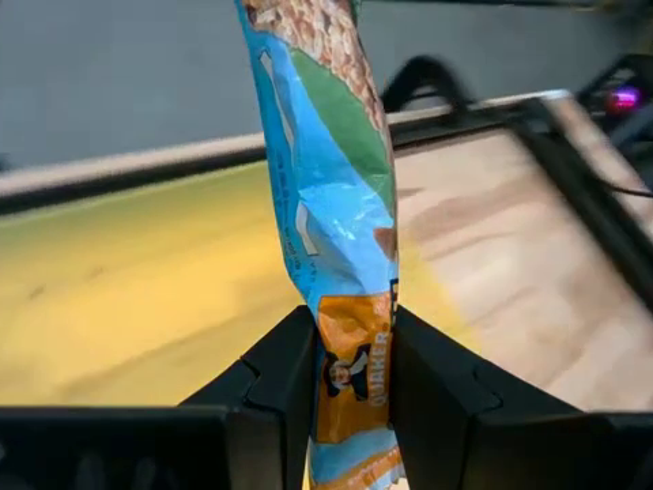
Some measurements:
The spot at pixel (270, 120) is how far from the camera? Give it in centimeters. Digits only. 9
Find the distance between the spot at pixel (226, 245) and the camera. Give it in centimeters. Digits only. 31
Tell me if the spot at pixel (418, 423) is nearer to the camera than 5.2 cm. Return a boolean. False
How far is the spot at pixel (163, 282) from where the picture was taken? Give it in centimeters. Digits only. 28
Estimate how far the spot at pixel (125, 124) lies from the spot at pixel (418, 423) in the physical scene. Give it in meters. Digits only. 1.48
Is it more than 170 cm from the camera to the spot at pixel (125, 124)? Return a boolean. False
